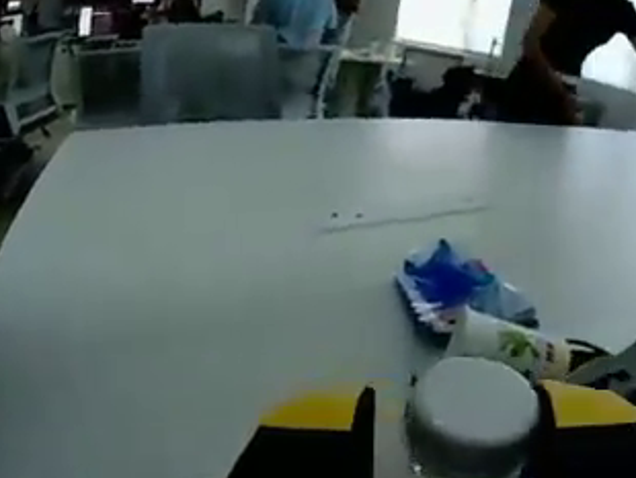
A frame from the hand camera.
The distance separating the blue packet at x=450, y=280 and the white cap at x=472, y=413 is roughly 31.4 centimeters.
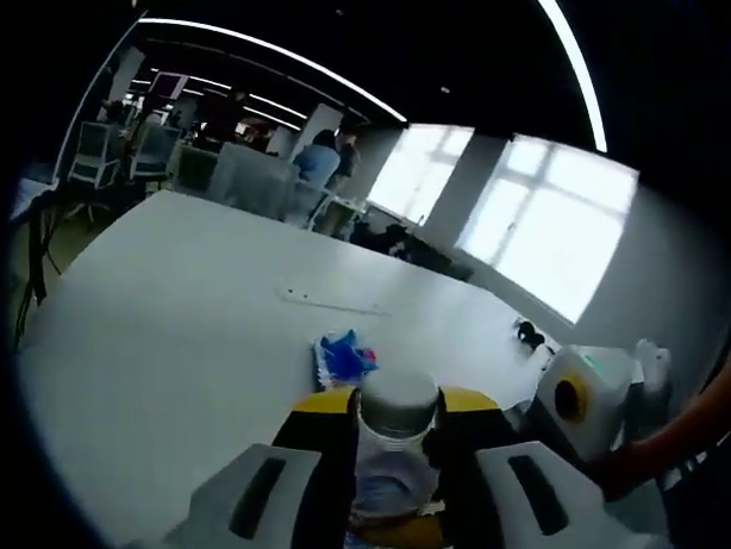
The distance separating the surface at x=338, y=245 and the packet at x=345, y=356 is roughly 76.0 centimeters.
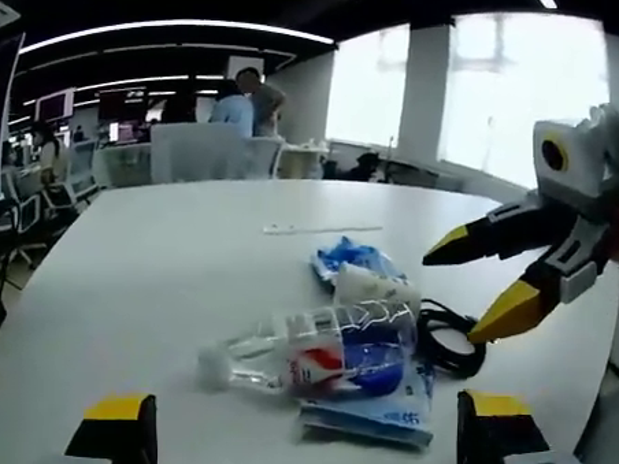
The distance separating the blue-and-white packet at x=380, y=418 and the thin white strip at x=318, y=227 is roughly 46.5 centimeters.
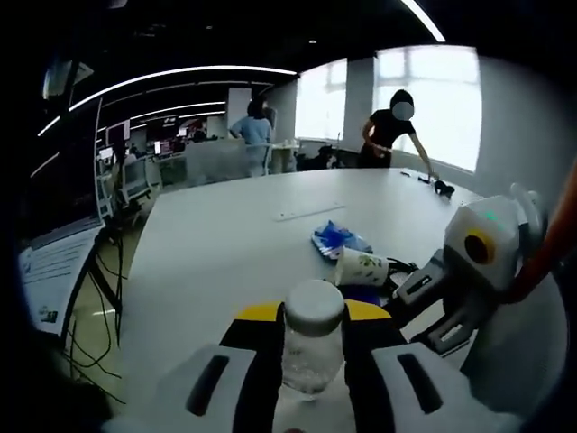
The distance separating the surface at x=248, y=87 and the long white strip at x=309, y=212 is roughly 566.7 centimeters.
